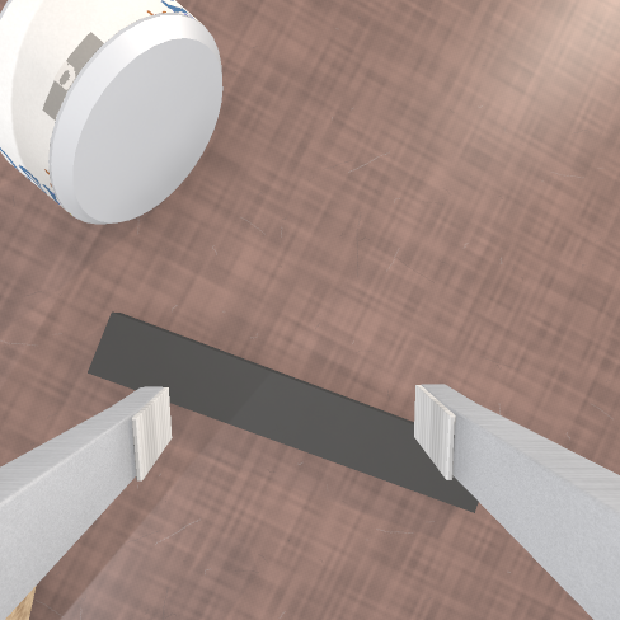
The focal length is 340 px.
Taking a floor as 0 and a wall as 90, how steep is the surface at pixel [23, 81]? ~24 degrees
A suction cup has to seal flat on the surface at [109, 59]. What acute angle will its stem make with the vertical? ~45 degrees
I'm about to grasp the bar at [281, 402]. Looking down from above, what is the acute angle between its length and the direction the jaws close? ~22 degrees
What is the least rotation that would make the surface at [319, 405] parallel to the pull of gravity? ~90 degrees
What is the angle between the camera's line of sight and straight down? ~9 degrees
